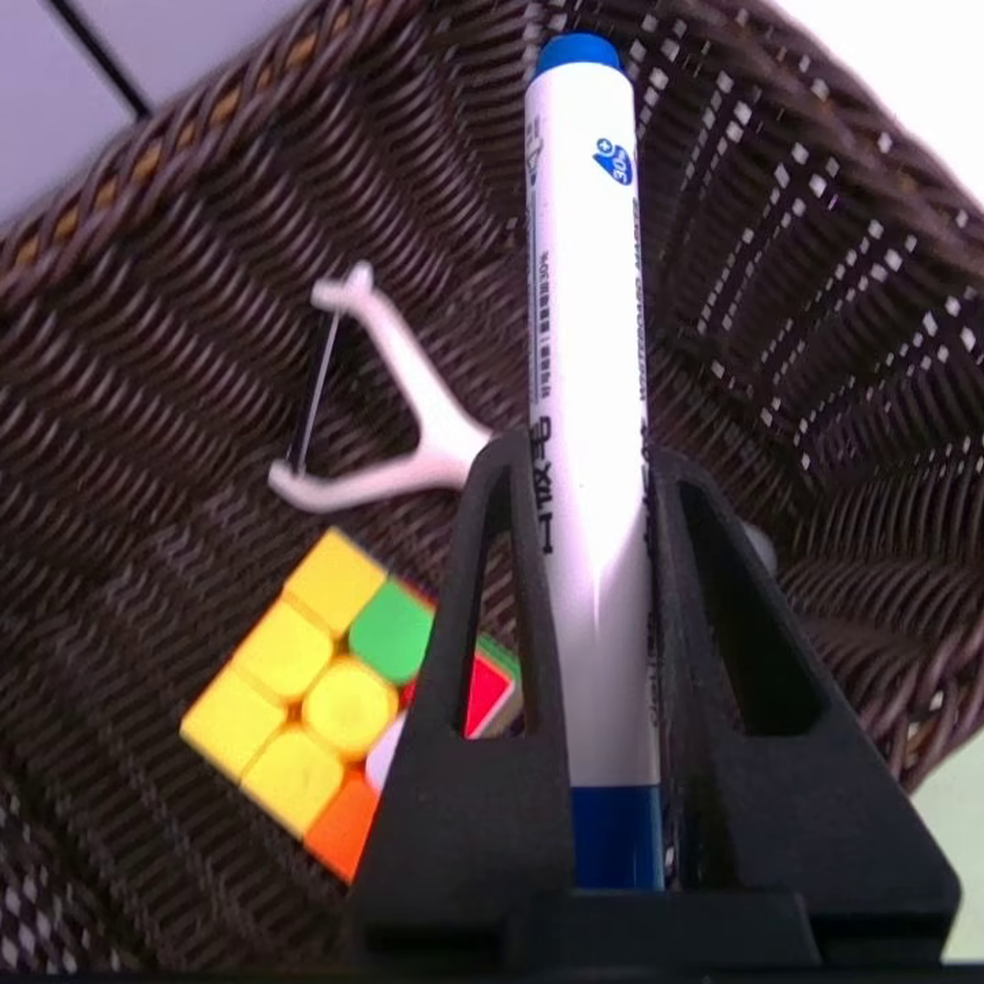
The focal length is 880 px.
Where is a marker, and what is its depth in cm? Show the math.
Location: (582, 182)
Edges: (531, 464), (643, 460)
Size in pixels = √((643 − 531)² + (464 − 460)²) = 112 px
True size ≈ 1.4 cm
Depth = focal length × true size ÷ size in pixels = 880 × 1.4 ÷ 112 = 11.0 cm
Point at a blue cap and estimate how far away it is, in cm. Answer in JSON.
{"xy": [582, 52], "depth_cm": 11.9}
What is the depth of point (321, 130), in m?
0.21
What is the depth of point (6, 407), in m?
0.21
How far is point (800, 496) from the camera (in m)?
0.26
